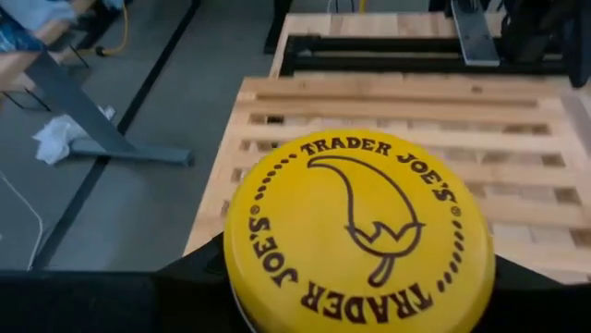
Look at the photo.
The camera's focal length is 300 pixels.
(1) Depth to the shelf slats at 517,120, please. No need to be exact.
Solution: Roughly 9 inches.
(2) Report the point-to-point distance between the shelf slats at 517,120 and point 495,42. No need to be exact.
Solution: Roughly 15 inches.
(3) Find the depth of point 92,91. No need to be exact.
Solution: Roughly 85 inches.
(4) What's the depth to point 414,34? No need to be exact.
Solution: Roughly 23 inches.
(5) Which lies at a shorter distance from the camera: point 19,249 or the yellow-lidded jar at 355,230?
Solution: The yellow-lidded jar at 355,230.
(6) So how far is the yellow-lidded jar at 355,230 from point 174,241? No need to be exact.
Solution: Roughly 58 inches.
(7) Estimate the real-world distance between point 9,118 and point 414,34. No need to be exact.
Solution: Roughly 106 inches.
